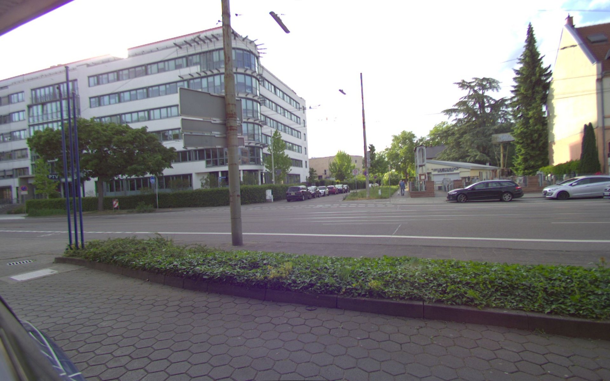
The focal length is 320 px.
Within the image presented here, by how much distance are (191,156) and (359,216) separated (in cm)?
3228

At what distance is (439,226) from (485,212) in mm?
5085

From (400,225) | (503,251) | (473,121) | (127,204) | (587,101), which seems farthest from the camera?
(473,121)

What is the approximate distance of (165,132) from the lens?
44224 mm

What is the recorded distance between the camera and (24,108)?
5276 cm

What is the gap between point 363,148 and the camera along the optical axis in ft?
100

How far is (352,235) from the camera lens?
11.0 meters

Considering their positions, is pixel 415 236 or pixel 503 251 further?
pixel 415 236

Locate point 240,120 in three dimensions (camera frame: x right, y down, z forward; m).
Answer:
(-1.85, -2.08, 9.79)

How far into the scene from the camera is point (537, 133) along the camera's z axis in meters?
38.7

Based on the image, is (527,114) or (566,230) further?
(527,114)

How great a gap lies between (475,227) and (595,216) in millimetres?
5110

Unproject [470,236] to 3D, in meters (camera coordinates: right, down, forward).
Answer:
(5.11, 1.38, 9.54)

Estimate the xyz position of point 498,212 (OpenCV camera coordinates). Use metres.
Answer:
(9.13, 1.04, 14.57)

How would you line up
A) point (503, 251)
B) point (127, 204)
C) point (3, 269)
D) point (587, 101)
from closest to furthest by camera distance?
1. point (503, 251)
2. point (3, 269)
3. point (587, 101)
4. point (127, 204)

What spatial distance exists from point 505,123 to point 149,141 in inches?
2992

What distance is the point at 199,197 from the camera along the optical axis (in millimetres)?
32734

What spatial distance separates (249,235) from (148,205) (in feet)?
89.2

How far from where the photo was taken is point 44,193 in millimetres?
42080

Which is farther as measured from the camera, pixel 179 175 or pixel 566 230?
pixel 179 175

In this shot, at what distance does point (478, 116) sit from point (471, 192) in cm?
5862

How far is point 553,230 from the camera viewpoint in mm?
9701

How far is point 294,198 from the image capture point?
33.7m
